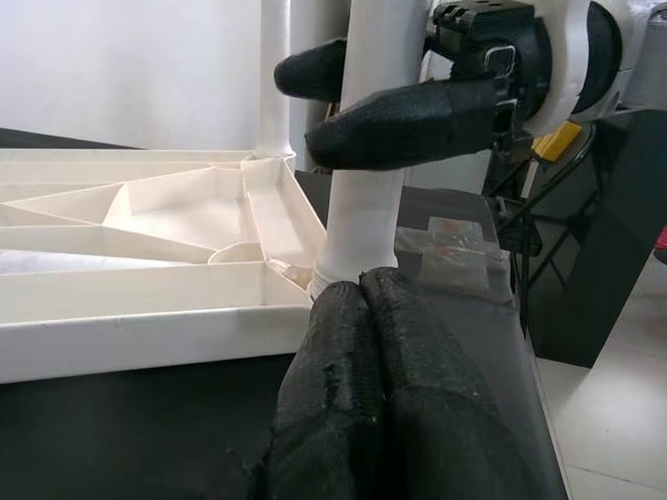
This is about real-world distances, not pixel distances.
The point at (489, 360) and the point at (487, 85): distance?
Looks like 18.4 cm.
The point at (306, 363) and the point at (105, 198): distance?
Looks like 36.2 cm.
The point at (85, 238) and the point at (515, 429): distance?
Looks like 29.3 cm.
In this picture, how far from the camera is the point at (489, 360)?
It's roughly 27.6 cm from the lens.
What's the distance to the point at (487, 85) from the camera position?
That's 15.8 cm.
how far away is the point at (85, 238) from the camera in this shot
Somewhere near 28.3 cm.
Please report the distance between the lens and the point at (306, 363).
About 6.7 cm from the camera.
